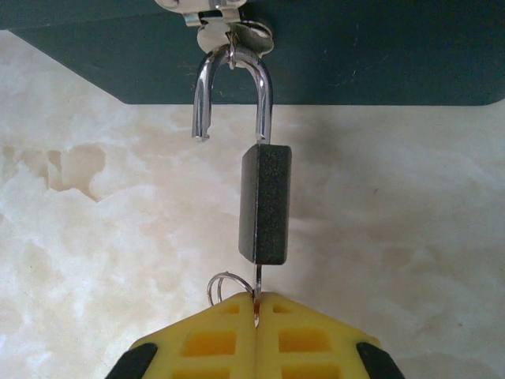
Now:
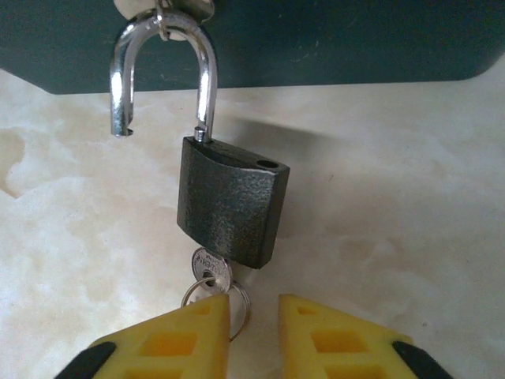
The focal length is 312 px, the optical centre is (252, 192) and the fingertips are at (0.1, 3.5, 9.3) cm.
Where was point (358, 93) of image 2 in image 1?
[398, 116]
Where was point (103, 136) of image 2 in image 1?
[173, 151]
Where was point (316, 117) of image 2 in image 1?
[360, 136]
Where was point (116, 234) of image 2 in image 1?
[183, 235]
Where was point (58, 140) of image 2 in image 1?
[134, 154]
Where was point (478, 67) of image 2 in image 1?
[502, 92]
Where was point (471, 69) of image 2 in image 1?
[496, 95]
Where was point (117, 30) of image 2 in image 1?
[199, 61]
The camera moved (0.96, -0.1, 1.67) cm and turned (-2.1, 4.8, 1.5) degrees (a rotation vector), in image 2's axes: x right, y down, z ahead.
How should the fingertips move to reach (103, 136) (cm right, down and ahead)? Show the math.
In image 1: (173, 151)
Lens distortion: small
Corrected for the turn = (173, 151) rotated by (2.1, -4.8, -1.5) degrees = (143, 141)
Disparity in x = 143 - 103 = 40 px
Pixels from centre = 143 - 252 = -109 px
Depth = (focal length * move right - pixels from centre * move ahead) / disparity = (312 * 0.96 - (-109) * 1.67) / 40 = (299.52 - (-182.03)) / 40 = 481.55 / 40 = 12.0 cm
Right of the camera = (x - centre x) * depth / focal length = (103 - 252) * 12.0 / 312 = -5.7 cm
Down from the camera = (y - centre y) * depth / focal length = (136 - 192) * 12.0 / 312 = -2.2 cm
From the fingertips = (right, down, depth) - fingertips = (-5.7, -2.2, 12.0) - (0.1, 3.5, 9.3) = (-5.8, -5.7, 2.7) cm
Is that point where the fingertips would close? no
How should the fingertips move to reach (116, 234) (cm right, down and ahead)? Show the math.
In image 1: (183, 235)
Lens distortion: small
Corrected for the turn = (183, 235) rotated by (2.1, -4.8, -1.5) degrees = (156, 226)
Disparity in x = 156 - 116 = 40 px
Pixels from centre = 156 - 252 = -96 px
Depth = (focal length * move right - pixels from centre * move ahead) / disparity = (312 * 0.96 - (-96) * 1.67) / 40 = (299.52 - (-160.32)) / 40 = 459.84 / 40 = 11.5 cm
Right of the camera = (x - centre x) * depth / focal length = (116 - 252) * 11.5 / 312 = -5.0 cm
Down from the camera = (y - centre y) * depth / focal length = (234 - 192) * 11.5 / 312 = 1.5 cm
From the fingertips = (right, down, depth) - fingertips = (-5.0, 1.5, 11.5) - (0.1, 3.5, 9.3) = (-5.1, -2.0, 2.2) cm
Is that point where the fingertips would close? no
